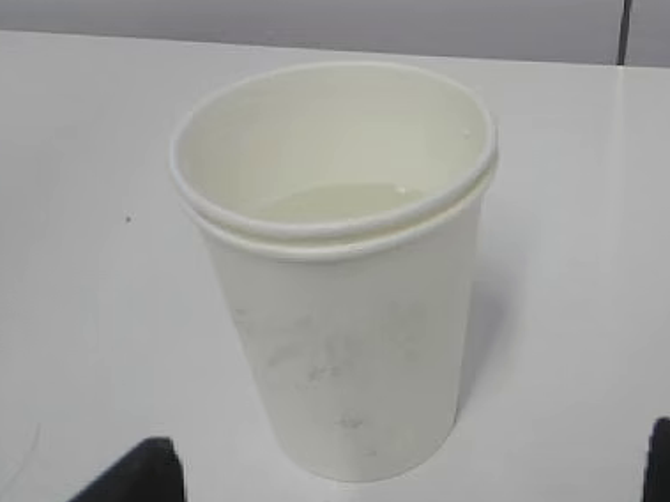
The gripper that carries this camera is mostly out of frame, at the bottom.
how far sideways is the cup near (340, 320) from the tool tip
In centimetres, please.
left 1.4 centimetres
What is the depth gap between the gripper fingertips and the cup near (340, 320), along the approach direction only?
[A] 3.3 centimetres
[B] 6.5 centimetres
B
